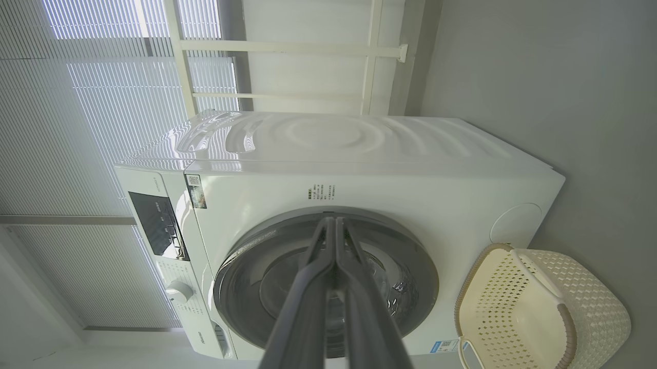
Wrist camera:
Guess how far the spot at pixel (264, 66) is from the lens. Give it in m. Roughly 1.210 metres.
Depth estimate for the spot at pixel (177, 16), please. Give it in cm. Roughly 102.8 centimetres.
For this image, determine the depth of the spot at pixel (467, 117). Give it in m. Roughly 0.813 metres.
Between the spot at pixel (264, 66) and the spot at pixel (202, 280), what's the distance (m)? Roughly 1.068 metres.
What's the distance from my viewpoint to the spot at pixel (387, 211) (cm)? Roughly 47.4 centimetres.
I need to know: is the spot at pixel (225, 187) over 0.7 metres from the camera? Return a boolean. False
